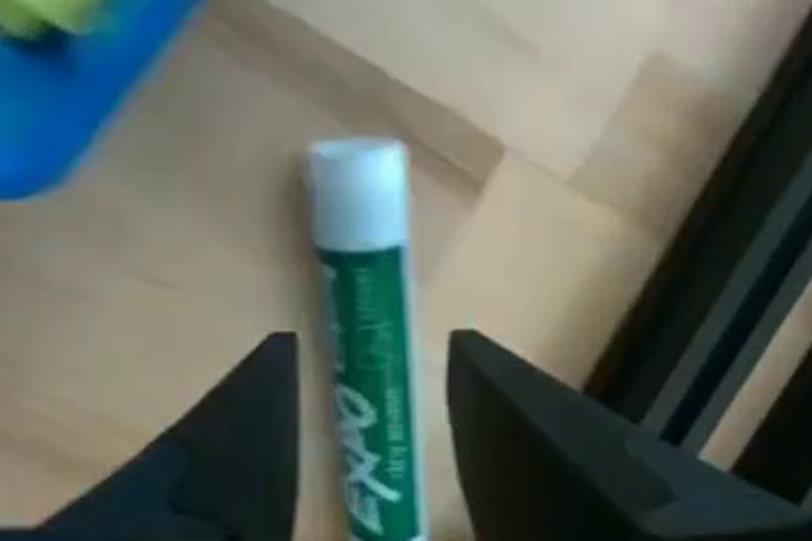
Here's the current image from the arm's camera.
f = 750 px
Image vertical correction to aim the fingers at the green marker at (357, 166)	up
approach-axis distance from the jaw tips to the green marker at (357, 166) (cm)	4.8
